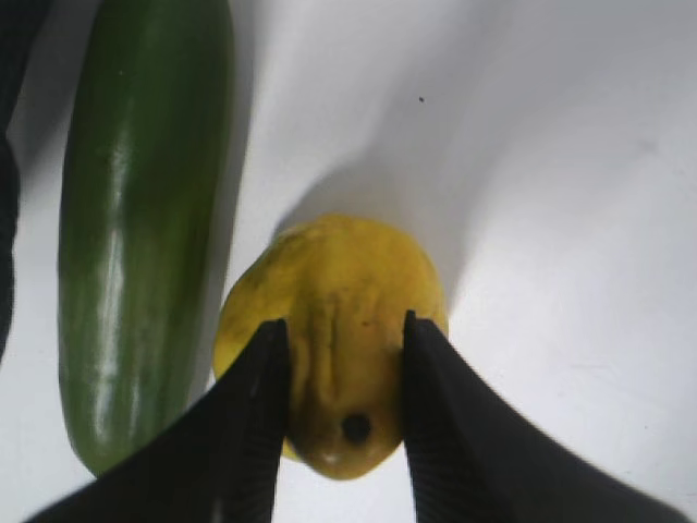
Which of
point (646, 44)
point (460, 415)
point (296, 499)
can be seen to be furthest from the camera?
point (296, 499)

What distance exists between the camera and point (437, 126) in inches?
6.88

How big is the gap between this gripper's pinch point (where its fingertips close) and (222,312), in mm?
58

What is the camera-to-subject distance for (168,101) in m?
0.15

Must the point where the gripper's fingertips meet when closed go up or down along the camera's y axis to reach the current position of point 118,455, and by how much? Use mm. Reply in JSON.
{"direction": "down", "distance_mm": 47}

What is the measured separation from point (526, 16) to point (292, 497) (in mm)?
205

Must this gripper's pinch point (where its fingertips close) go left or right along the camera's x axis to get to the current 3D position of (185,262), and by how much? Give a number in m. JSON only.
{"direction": "left", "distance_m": 0.052}

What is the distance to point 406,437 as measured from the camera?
0.367 ft

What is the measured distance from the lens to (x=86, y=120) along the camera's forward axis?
0.16 meters

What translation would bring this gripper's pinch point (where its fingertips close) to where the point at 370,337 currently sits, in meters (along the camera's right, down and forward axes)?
(0.006, -0.003, 0.005)

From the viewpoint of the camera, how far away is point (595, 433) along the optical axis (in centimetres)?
19.8

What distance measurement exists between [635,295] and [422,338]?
0.366 ft

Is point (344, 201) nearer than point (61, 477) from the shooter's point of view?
Yes

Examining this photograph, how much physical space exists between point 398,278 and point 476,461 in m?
0.09

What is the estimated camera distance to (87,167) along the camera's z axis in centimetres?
15.8

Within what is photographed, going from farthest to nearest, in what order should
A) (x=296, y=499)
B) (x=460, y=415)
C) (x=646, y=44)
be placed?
(x=296, y=499)
(x=646, y=44)
(x=460, y=415)

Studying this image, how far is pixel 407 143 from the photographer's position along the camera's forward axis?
178mm

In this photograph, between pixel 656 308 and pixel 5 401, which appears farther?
pixel 5 401

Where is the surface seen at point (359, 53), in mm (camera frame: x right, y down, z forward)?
(3, -60, 172)

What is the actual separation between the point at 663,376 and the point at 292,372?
14.1 cm

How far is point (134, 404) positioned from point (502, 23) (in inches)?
6.59

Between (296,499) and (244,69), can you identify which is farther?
(296,499)

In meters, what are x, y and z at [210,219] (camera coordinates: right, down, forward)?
(-0.047, -0.007, 0.180)

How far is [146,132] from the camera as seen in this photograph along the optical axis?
0.507 feet

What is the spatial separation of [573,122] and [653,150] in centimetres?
2.6

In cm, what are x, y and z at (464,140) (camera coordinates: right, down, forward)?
(3.7, -3.3, 17.5)

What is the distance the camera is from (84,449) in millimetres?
182
